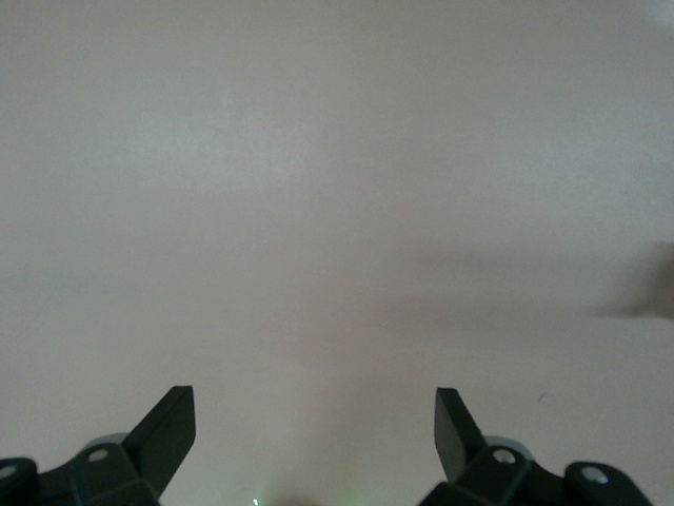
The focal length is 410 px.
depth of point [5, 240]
64.2 cm
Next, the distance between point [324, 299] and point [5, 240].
51.5 cm
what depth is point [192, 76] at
59.7 cm
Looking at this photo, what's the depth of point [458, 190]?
61.4 cm
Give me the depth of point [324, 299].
64.5 cm
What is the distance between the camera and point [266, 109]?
60.2 cm
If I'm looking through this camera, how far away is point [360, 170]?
61.3 cm
